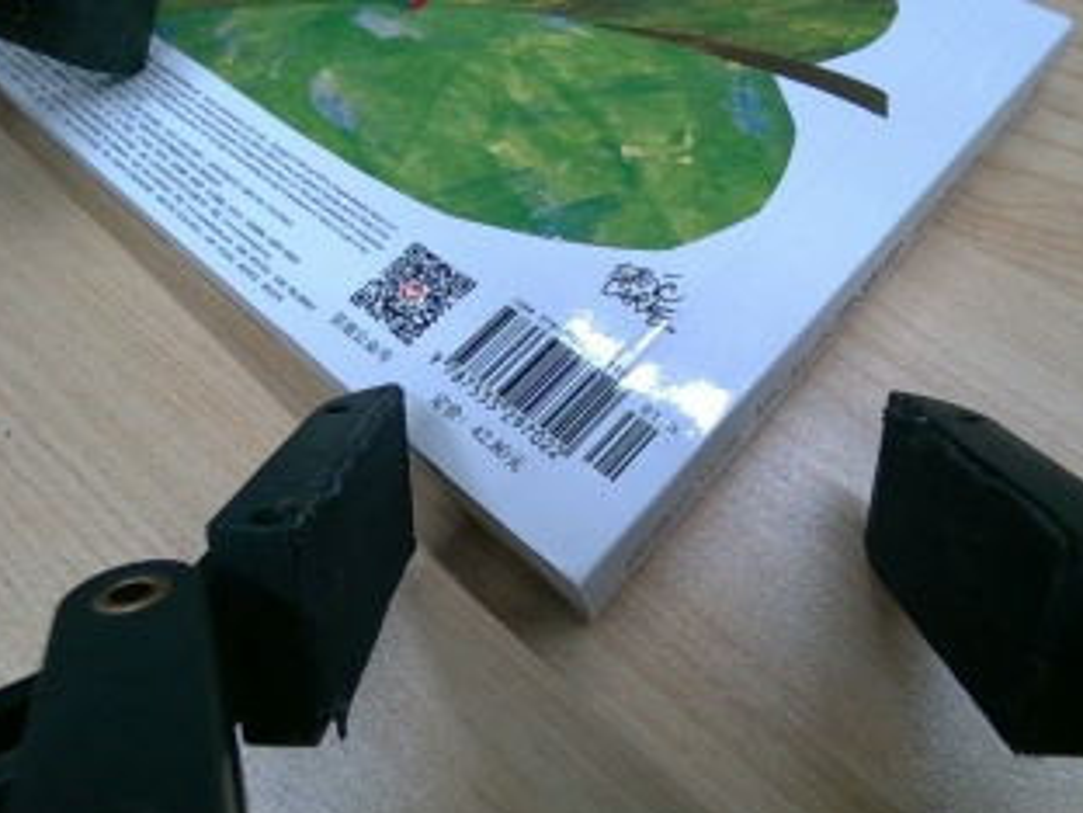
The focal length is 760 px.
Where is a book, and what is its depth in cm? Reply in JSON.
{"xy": [557, 210], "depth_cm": 10.6}
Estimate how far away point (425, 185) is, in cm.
11.3
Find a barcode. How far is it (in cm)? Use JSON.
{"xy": [515, 356], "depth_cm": 9.5}
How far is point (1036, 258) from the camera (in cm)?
12.5
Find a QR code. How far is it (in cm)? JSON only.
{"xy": [418, 286], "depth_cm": 10.3}
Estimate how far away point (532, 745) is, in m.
0.096
